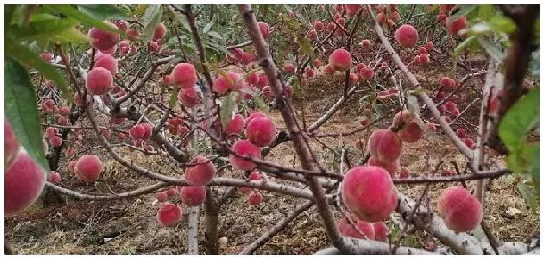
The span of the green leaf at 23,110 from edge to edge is 30 millimeters.
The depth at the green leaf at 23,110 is 768 millimeters.
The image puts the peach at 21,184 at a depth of 840 millimeters.
